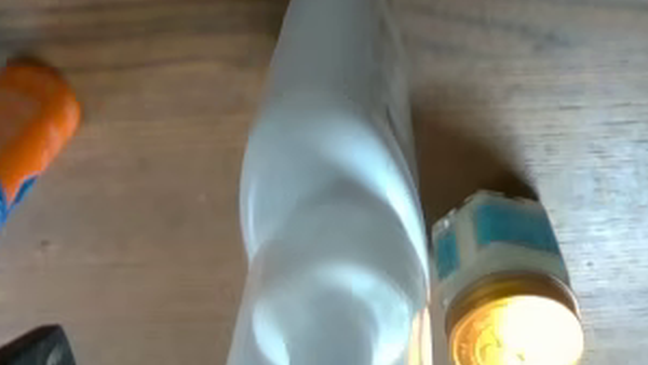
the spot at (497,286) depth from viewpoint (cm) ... 19.3
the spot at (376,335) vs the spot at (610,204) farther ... spot at (610,204)
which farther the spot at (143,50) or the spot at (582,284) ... spot at (582,284)
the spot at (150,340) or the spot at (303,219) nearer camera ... spot at (303,219)
